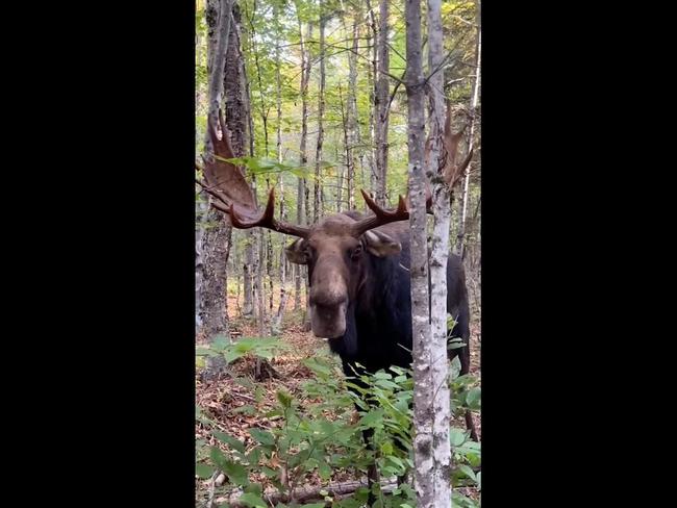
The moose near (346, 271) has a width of 1.27 metres.
